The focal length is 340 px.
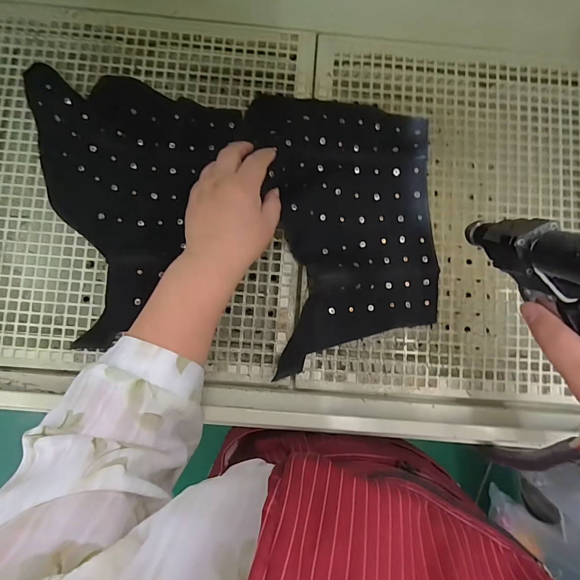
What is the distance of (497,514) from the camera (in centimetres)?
83.9

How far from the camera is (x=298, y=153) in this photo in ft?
1.28

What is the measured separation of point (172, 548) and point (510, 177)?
48.8 cm

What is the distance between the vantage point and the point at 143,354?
262mm

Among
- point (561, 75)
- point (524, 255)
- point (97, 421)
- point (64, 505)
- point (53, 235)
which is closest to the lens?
point (64, 505)

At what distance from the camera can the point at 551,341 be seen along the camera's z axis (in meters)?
0.22

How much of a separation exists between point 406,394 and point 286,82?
403 millimetres

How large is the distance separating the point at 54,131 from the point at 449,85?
47.7 centimetres

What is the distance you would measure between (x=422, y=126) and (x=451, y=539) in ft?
1.35

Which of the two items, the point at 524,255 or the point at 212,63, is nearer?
the point at 524,255

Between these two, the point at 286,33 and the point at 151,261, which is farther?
the point at 286,33

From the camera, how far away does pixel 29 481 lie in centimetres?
20.9

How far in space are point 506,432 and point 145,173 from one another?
49.0 cm

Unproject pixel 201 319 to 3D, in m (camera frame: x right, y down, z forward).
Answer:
(-0.073, 0.024, 0.278)

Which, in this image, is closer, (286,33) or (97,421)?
(97,421)

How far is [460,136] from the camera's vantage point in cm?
41.4

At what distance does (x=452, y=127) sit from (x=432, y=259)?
0.554 ft

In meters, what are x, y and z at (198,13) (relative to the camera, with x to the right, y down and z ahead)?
(-0.117, -0.353, 0.431)

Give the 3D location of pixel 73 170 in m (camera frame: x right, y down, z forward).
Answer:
(-0.252, -0.139, 0.393)

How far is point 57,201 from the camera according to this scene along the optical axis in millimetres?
393

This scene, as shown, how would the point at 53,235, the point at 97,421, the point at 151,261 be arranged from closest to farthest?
the point at 97,421, the point at 151,261, the point at 53,235

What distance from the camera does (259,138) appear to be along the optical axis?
0.38m

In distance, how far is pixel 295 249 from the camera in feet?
1.30
